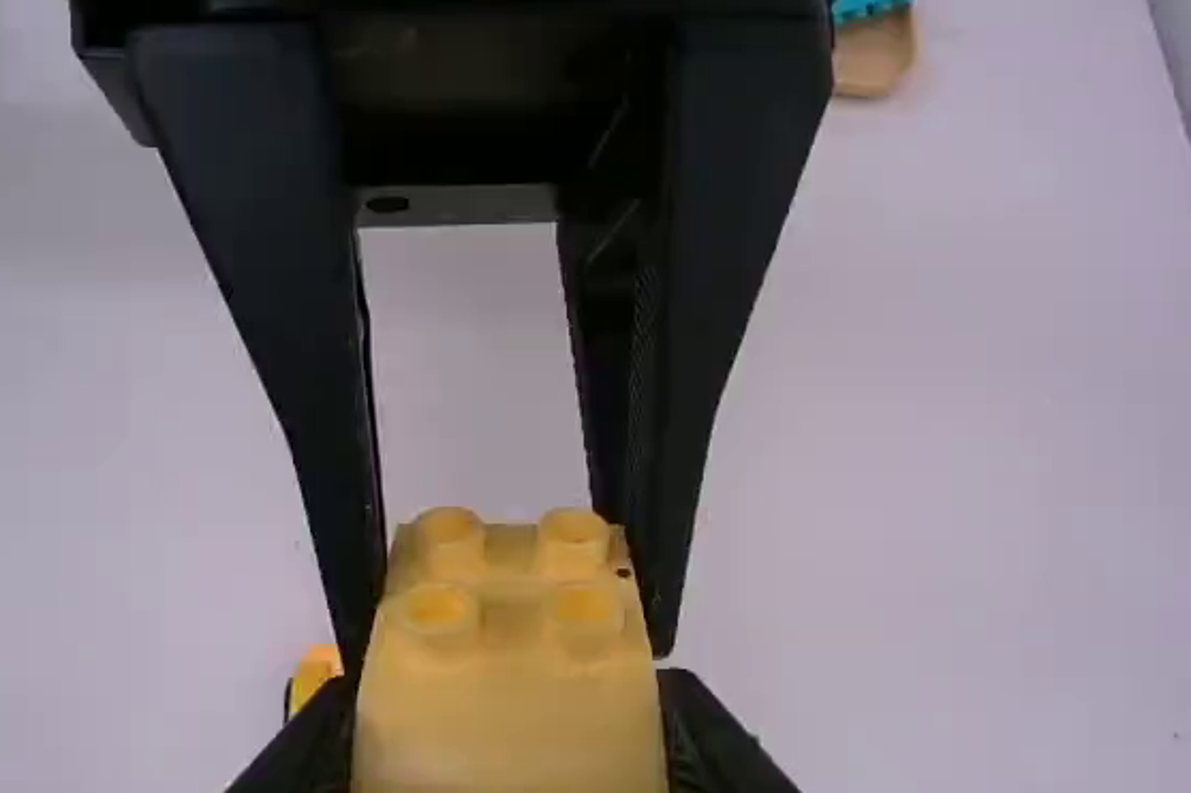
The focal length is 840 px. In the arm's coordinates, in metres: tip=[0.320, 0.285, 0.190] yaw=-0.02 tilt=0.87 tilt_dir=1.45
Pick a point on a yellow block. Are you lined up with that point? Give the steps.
Yellow block: pixel (509, 787)
Where the gripper would land if lowered straight down: (515, 721)
Offset right in the image ≈ -0.002 m
Offset up in the image ≈ -0.007 m
Image right, in the arm's axes = (cos(yaw), sin(yaw)) = (cos(-0.02), sin(-0.02)) = (1.000, -0.020)
Image up, in the arm's axes = (-sin(yaw), cos(yaw)) = (0.020, 1.000)
Move = offset right × image right + offset up × image up = -0.002 × (1.000, -0.020) + (-0.007) × (0.020, 1.000) = (-0.002, -0.007) m
New position = tip + move = (0.320, 0.285) + (-0.002, -0.007) = (0.318, 0.278) m
Length of the move = √((-0.002)² + (-0.007)²) = 0.007 m
Lined up (within 0.02 m)? 0.007 < 0.02, so yes
